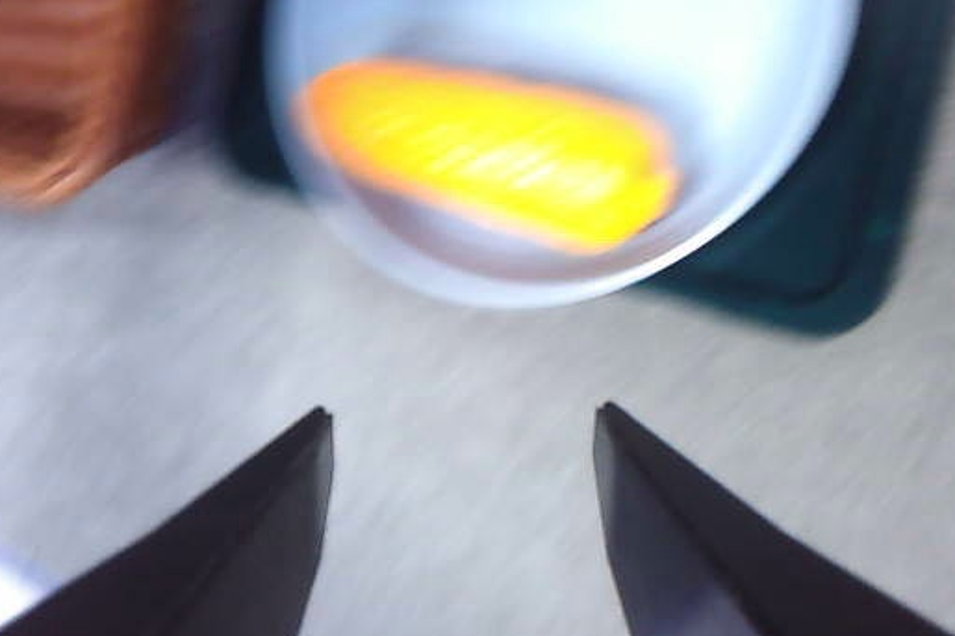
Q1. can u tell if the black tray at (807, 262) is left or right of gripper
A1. Right.

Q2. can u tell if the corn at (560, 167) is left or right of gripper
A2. Right.

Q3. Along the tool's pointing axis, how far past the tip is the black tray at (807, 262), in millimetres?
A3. 136 mm.

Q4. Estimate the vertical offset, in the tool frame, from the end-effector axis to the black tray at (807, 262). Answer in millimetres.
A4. Down 32 mm.

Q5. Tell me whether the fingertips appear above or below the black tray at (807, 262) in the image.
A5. Below.

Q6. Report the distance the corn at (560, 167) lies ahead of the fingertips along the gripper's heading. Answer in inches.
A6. 5.5 in.

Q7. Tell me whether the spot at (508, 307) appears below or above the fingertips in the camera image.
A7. Above.

